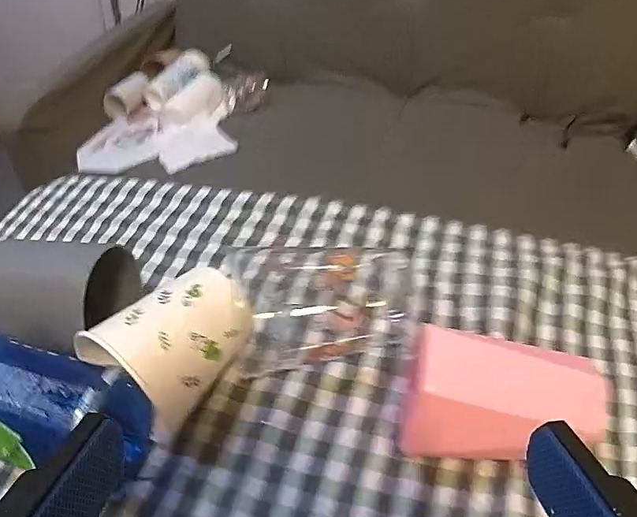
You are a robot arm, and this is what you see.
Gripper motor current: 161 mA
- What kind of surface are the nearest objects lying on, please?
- A black-and-white checked cloth.
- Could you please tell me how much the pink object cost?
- I'm sorry, but the photo can't show what it cost.
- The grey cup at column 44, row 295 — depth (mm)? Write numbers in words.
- two hundred forty-two millimetres
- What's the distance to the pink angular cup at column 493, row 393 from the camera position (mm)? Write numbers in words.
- one hundred ninety-seven millimetres
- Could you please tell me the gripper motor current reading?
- It is 161 mA.
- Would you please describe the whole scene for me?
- Several cups and other items lie on their sides on a checked cloth, including a pink angular one, a clear one with an orange pattern and a pale one with a small leaf print. Behind them is a brownish-grey sofa with a pile of pale cups and papers at its left end. Two dark gripper fingers show at the bottom edge.
